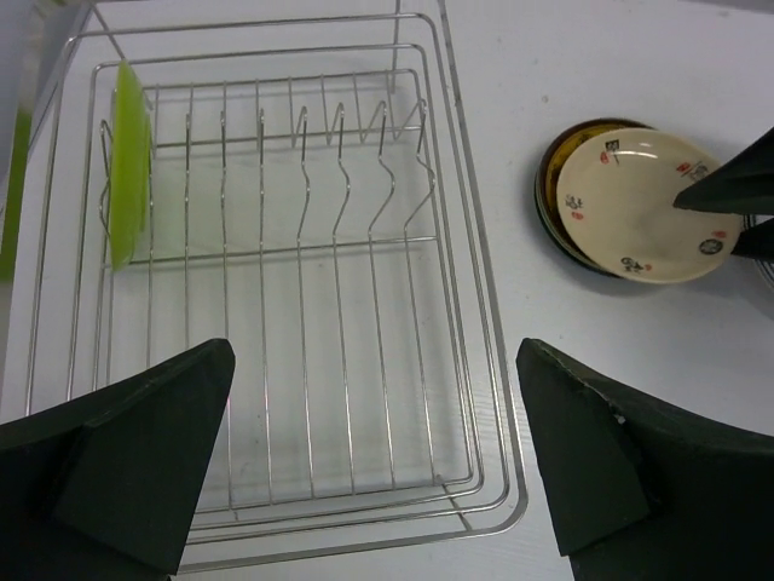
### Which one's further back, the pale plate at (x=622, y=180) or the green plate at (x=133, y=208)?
The pale plate

